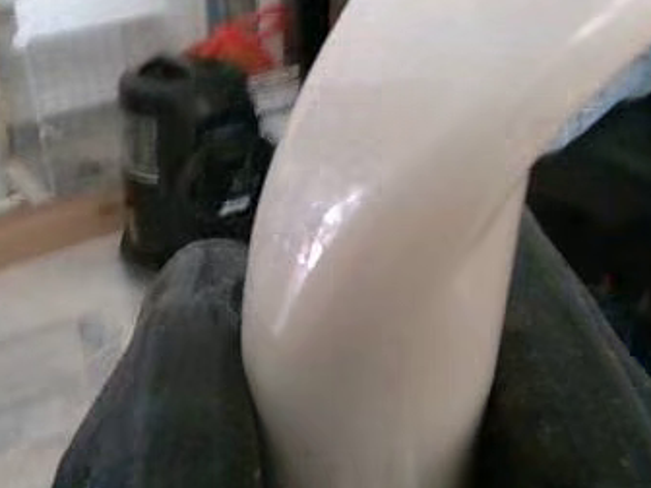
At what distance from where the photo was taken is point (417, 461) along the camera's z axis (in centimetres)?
6.7

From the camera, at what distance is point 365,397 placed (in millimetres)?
63

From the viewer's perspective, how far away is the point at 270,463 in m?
0.068

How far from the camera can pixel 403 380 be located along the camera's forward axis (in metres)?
0.062

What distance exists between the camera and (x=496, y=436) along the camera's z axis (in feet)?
0.218

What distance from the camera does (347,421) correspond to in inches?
2.52

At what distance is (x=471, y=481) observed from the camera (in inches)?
2.80

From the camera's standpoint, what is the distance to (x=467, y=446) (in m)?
0.068

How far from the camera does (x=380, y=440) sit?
6.5 centimetres
